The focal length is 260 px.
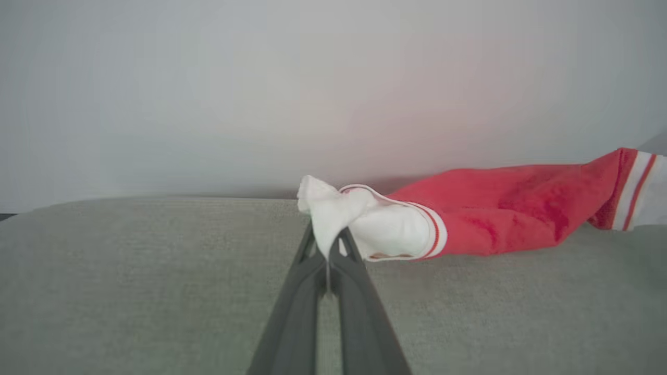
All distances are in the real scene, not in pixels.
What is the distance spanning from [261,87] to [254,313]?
0.249 metres

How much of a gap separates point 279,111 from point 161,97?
0.141m

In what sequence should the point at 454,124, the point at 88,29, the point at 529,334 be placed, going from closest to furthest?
the point at 529,334 < the point at 88,29 < the point at 454,124

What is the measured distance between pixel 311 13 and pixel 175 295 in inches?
10.38

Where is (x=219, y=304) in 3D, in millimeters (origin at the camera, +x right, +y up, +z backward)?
(-78, -73, -173)

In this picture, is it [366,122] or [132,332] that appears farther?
[366,122]

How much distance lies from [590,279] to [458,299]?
0.161 meters

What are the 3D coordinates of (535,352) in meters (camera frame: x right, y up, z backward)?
(0.155, -0.118, -0.187)

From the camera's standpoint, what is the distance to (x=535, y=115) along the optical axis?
33.4 cm

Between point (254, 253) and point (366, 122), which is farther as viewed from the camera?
point (366, 122)

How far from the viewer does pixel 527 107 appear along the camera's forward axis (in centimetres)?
32.3

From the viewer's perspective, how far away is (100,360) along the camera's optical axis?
145 mm

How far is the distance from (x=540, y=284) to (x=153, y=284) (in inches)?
12.59

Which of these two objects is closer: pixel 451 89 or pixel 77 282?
pixel 77 282

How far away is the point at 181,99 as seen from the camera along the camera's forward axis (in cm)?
30.4

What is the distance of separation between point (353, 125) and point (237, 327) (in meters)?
0.275

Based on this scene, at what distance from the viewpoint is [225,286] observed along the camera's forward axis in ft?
0.595

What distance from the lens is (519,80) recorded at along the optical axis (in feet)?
0.954

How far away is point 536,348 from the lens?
0.189 metres

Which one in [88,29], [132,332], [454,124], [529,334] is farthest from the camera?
[454,124]

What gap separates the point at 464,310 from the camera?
19.8cm

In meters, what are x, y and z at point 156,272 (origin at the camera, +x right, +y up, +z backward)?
(-0.127, -0.053, -0.179)

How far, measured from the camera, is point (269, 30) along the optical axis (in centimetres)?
24.7
